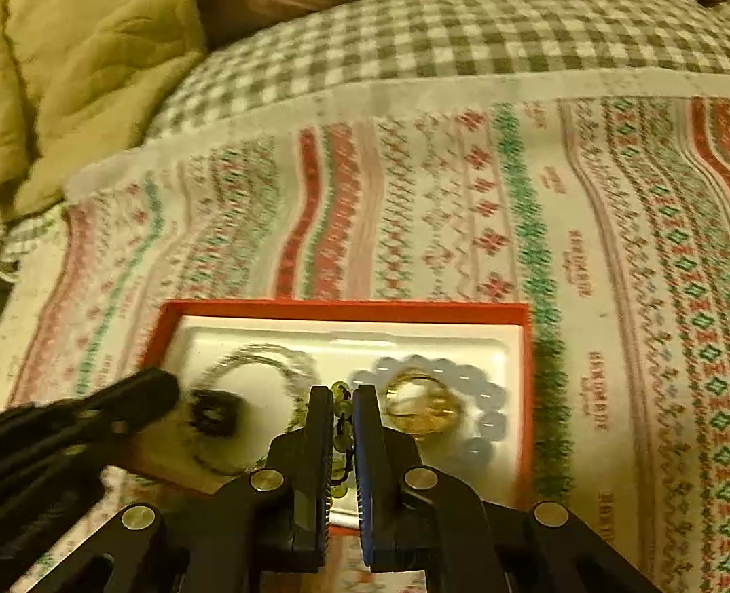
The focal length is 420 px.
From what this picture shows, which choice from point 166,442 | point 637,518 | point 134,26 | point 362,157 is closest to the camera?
point 637,518

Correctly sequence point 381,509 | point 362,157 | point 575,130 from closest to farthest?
1. point 381,509
2. point 575,130
3. point 362,157

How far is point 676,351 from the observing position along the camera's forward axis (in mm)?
167

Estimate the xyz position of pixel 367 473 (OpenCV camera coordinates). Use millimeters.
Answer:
(1, 37, 83)

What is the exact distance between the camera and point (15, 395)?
0.977ft

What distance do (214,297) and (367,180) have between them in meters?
0.138

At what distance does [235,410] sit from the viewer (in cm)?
17.5

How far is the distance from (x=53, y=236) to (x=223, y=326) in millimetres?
384

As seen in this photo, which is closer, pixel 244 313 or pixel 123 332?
pixel 244 313

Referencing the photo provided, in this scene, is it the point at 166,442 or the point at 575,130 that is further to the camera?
the point at 575,130

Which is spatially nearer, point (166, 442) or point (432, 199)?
point (166, 442)

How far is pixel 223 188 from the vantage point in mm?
326

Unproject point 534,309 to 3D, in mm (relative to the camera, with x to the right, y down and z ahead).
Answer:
(89, 7, 207)

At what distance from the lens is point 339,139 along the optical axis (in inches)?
11.80

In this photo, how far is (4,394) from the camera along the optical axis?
0.996 ft

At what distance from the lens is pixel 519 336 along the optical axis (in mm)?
161

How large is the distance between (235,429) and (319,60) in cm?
31.5

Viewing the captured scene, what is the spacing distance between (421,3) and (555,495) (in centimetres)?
43.3

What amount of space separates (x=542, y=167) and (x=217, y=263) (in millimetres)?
237

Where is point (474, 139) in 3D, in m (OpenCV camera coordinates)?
(0.077, -0.109, 0.272)

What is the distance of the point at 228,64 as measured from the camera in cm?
39.5

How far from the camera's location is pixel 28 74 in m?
0.453

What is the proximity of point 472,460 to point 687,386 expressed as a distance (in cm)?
11.9
